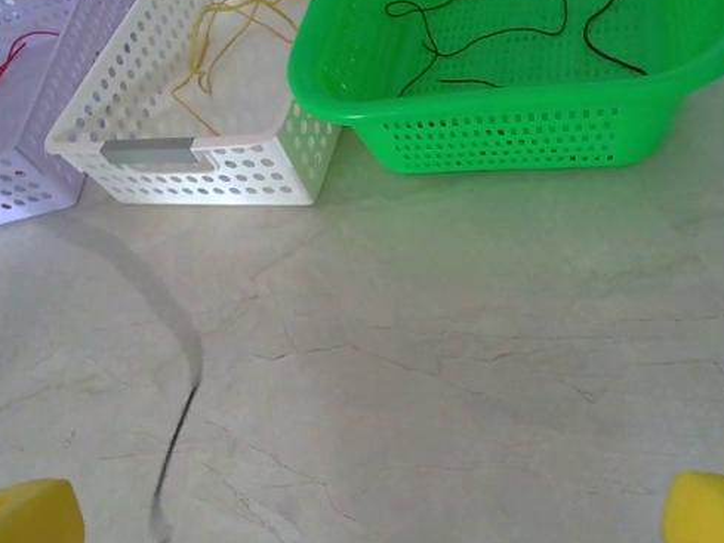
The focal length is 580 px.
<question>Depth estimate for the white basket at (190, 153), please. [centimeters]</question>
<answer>38.9 cm from the camera.</answer>
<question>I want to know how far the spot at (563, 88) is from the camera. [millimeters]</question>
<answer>That's 297 mm.</answer>
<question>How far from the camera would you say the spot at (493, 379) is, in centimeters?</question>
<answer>The spot at (493, 379) sits about 32.6 cm away.</answer>
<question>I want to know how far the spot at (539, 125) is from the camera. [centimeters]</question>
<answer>The depth is 33.3 cm.</answer>
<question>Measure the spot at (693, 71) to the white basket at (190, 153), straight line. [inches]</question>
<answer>Looks like 11.6 in.</answer>
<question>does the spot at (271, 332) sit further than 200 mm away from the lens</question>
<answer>yes</answer>
